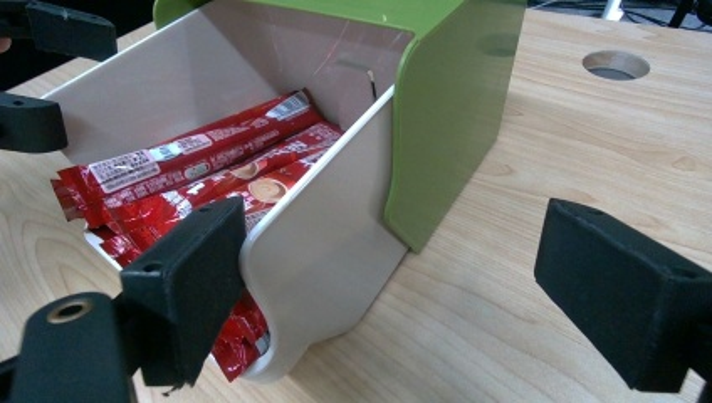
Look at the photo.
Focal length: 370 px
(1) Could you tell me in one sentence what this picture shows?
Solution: Black gripper fingers surround a green and white container, its open white part holding shiny red snack packets, on a light wood-grain surface.
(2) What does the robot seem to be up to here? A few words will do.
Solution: Handling an open storage drawer
(3) How much distance separates the camera from the spot at 531,311 (inches)? Answer in JSON.
Solution: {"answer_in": 7.2}
(4) Is the spot near 324,252 at less than 3 in from the camera? Answer in JSON.
Solution: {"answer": false}
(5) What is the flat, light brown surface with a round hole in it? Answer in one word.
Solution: Table
